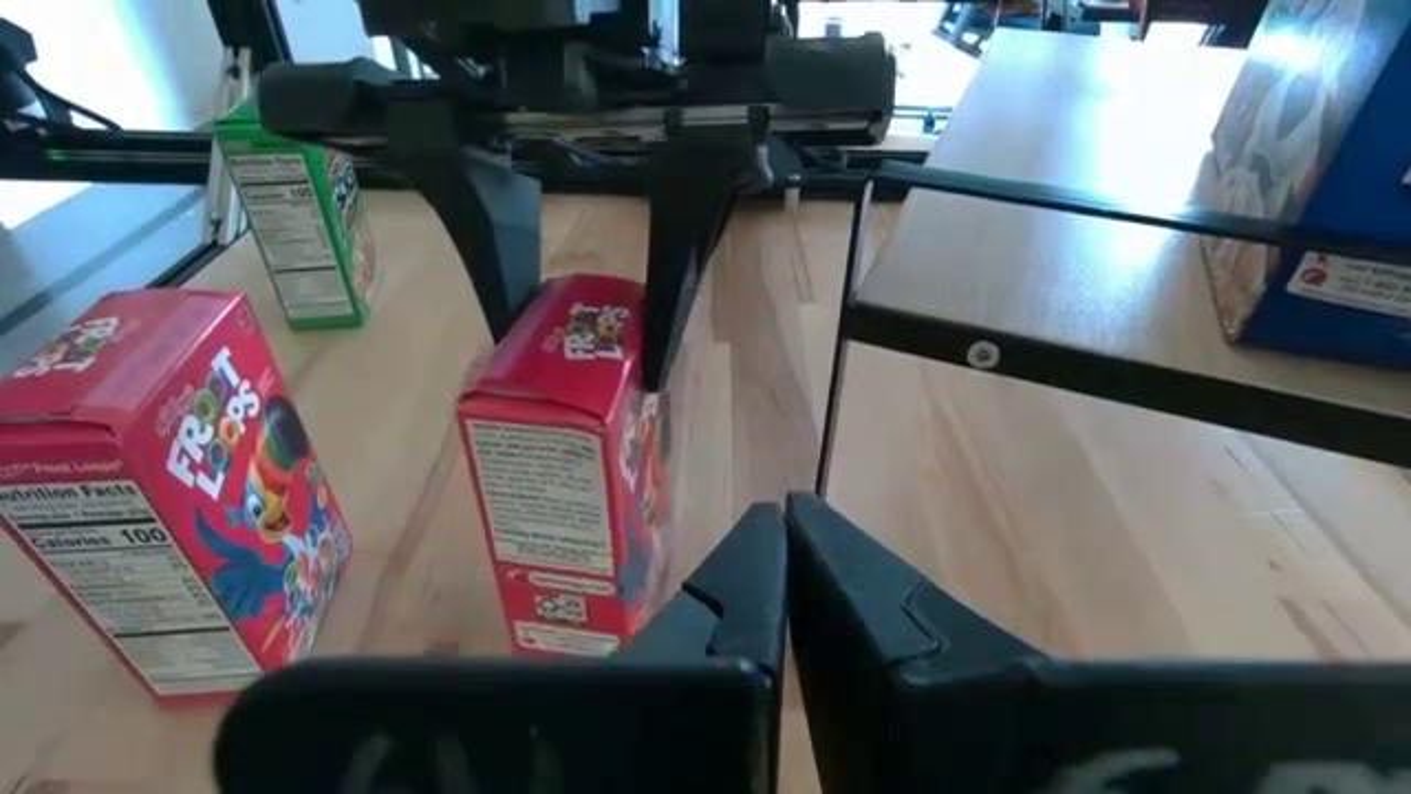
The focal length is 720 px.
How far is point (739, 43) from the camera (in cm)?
18.0
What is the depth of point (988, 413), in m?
0.382
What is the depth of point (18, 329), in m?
0.416
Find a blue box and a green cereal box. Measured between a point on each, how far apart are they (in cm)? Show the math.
Blue box: at (1310, 155), depth ~ 15.3 cm
Green cereal box: at (296, 177), depth ~ 37.3 cm
Gap across the image ~ 35.5 cm
Depth gap = 37.3 - 15.3 = 22.0 cm
Total distance = sqrt(gap across the image**2 + depth gap**2) = sqrt(35.5**2 + 22.0**2) = 41.8 cm
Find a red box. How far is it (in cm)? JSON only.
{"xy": [168, 508], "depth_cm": 19.0}
